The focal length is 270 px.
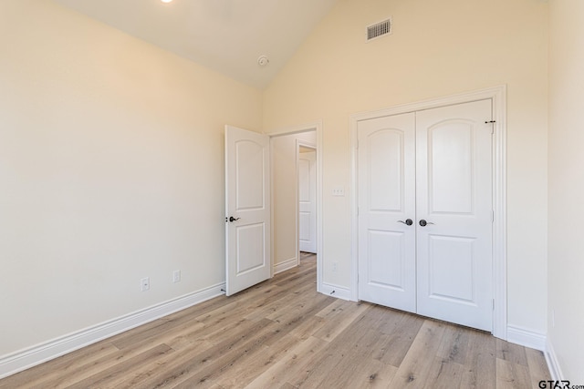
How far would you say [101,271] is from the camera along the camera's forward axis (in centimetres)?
239

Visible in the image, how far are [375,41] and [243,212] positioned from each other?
2.50 meters

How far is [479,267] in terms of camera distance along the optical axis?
8.04 ft

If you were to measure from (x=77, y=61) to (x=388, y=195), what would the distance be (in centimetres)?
310

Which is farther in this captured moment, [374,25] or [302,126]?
[302,126]

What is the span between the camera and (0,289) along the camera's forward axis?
1.91m

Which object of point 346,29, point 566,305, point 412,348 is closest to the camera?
point 566,305

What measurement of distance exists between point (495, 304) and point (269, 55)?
11.8ft

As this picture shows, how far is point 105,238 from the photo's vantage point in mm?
2412

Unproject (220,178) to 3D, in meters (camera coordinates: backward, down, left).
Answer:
(-3.38, -0.20, 0.89)

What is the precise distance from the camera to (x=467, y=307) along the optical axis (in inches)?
98.7

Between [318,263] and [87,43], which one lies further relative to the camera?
[318,263]

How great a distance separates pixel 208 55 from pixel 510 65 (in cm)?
295

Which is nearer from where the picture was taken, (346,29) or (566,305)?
(566,305)

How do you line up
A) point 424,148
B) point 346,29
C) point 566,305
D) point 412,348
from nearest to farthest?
1. point 566,305
2. point 412,348
3. point 424,148
4. point 346,29

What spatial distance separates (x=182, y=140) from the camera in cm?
300

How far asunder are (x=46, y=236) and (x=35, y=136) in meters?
0.76

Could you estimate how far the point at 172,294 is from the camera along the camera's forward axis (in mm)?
2924

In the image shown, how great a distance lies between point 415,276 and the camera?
2789 millimetres

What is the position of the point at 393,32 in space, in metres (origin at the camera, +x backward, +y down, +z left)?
(-2.88, -1.71, -1.07)

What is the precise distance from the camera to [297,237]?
4691mm

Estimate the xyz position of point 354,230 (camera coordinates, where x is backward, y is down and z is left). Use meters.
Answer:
(-3.14, 0.42, -0.72)

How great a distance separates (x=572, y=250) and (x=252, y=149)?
3084 millimetres
